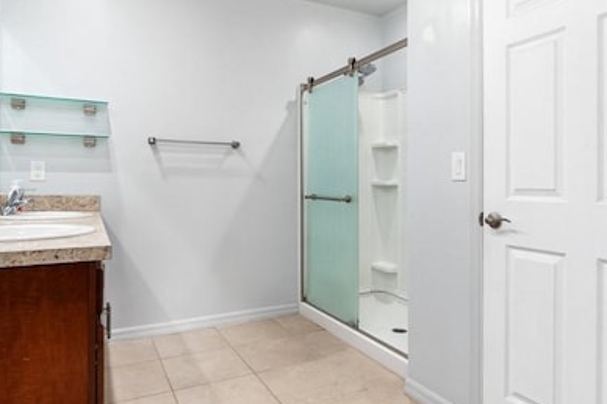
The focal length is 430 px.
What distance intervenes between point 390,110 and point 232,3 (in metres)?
1.47

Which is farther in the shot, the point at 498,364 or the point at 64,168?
the point at 64,168

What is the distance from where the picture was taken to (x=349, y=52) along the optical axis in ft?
11.9

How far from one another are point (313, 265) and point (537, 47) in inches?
87.9

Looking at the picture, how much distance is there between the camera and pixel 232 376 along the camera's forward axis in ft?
7.56

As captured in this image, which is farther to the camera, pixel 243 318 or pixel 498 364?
pixel 243 318

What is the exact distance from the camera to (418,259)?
199 cm

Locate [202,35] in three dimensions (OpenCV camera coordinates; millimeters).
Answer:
(-717, -1198, 3085)

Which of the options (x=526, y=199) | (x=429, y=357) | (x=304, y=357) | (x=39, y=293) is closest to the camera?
(x=39, y=293)

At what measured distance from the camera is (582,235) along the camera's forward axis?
51.7 inches

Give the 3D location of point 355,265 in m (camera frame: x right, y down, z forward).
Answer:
(0.35, 0.41, 2.82)

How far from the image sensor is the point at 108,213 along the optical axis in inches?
112

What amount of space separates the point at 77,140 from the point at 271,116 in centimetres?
134

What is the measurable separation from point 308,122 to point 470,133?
5.81 feet

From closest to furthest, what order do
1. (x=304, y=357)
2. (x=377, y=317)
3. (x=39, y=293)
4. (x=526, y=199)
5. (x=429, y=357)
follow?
1. (x=39, y=293)
2. (x=526, y=199)
3. (x=429, y=357)
4. (x=304, y=357)
5. (x=377, y=317)

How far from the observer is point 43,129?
2.67 meters

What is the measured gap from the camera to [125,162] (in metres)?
2.88

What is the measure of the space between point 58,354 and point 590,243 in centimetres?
154

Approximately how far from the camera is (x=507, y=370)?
1569 millimetres

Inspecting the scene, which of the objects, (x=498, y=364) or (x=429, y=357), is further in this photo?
(x=429, y=357)

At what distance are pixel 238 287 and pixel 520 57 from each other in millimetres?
2433

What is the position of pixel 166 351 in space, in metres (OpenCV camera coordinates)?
(-0.83, 0.91, 2.68)

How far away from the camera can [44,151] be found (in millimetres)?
2671
